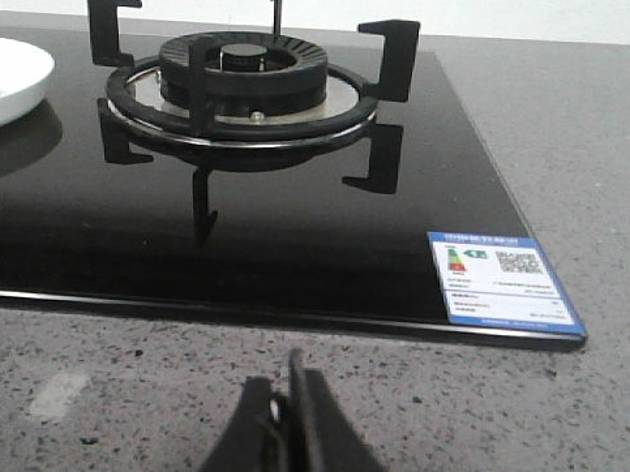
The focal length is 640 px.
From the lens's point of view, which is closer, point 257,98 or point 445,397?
point 445,397

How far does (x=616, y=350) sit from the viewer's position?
0.236 m

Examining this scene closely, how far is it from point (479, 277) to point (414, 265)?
0.026 m

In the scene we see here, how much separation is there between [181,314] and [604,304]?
0.540 ft

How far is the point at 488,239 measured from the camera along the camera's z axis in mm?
289

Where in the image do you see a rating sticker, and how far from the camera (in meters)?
[502, 280], 0.259 meters

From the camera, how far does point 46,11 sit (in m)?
0.675

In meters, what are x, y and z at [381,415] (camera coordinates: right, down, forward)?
(0.020, 0.055, 0.197)

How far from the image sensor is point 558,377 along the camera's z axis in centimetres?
22.0

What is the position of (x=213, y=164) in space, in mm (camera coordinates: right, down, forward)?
(-54, -38, 342)

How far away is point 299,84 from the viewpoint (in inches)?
15.48

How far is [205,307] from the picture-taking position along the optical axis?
23.0 cm

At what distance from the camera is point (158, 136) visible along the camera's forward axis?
36.4 centimetres

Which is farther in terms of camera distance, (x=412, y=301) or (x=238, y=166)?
(x=238, y=166)

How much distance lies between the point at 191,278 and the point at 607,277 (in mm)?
174

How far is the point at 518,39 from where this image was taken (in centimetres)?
68.3

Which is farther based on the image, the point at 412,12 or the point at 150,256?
the point at 412,12

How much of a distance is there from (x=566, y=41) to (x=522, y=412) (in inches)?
23.03
